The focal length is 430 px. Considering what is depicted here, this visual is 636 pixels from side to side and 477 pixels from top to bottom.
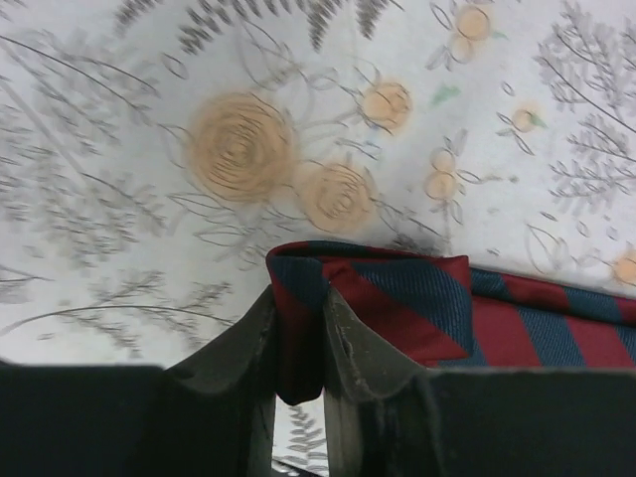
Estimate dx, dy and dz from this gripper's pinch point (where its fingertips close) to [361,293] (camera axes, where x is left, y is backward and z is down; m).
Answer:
(-0.021, -0.004, 0.000)

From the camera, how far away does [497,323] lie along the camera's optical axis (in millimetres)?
183

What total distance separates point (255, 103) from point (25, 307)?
0.115 meters

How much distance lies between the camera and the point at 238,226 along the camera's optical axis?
0.163 metres

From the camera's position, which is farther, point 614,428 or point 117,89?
point 117,89

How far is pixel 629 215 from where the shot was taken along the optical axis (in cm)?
19.3

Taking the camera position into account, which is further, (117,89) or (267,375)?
(117,89)

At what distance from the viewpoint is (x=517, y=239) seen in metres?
0.186

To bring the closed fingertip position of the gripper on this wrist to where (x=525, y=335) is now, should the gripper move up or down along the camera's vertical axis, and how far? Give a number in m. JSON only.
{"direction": "down", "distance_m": 0.021}

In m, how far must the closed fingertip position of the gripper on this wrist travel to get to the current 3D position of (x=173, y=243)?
0.053

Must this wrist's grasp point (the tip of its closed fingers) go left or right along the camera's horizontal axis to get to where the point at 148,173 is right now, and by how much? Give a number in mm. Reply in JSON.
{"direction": "left", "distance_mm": 56}

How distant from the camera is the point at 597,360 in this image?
193 mm

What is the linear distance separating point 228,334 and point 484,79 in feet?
0.452

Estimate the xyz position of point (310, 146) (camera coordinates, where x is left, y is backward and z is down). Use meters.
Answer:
(0.003, -0.161, -0.034)

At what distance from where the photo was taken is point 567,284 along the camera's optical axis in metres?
0.196

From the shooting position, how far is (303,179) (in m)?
0.164

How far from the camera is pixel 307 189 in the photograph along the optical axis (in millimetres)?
165

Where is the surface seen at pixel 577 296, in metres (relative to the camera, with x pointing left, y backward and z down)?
(-0.116, -0.194, 0.026)

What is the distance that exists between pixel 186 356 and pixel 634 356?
20.0 centimetres

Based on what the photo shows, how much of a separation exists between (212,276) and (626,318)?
0.190 meters

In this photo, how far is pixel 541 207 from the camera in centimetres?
18.4

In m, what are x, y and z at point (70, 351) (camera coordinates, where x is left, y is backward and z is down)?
(0.097, -0.162, 0.044)

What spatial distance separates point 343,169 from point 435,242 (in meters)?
0.050

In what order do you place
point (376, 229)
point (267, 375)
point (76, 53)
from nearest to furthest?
point (267, 375)
point (76, 53)
point (376, 229)

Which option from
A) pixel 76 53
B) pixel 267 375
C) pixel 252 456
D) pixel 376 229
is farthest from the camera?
pixel 376 229

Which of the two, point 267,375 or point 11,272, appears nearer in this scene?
point 267,375
